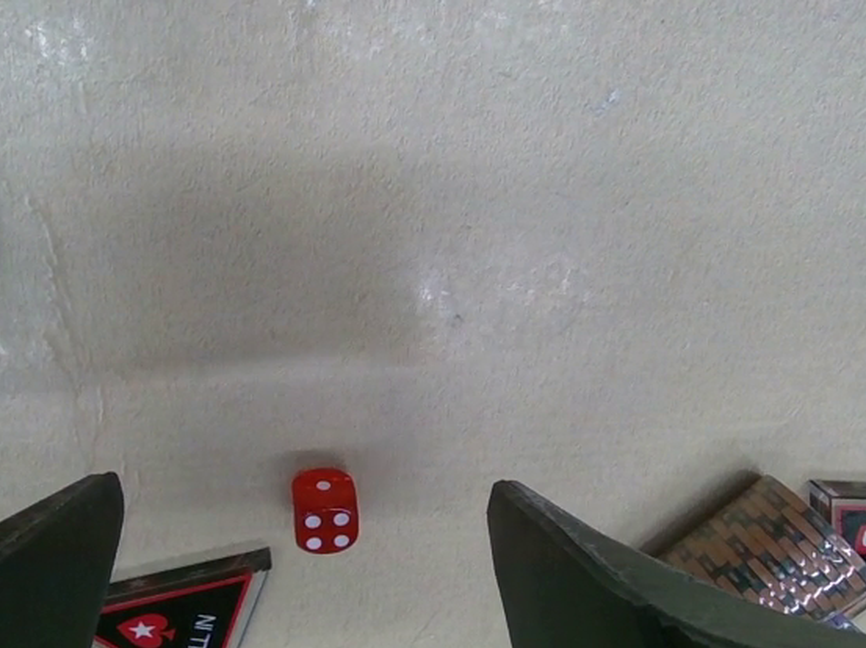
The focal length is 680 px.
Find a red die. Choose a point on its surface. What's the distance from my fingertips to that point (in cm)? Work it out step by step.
Where the fingertips would meet: at (304, 490), depth ~ 14.8 cm
Red die: at (326, 515), depth ~ 18.3 cm
Forward = object depth - fingertip depth = 18.3 - 14.8 = 3.5 cm
Right of the fingertips ~ 0.4 cm
Down from the fingertips ~ 1.3 cm
Distance = sqrt(forward**2 + right**2 + down**2) = sqrt(3.5**2 + 0.4**2 + 1.3**2) = 3.8 cm
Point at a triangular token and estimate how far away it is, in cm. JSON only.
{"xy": [174, 617], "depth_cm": 20.6}
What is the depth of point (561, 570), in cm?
10.1
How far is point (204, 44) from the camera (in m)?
0.140
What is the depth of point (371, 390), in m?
0.185
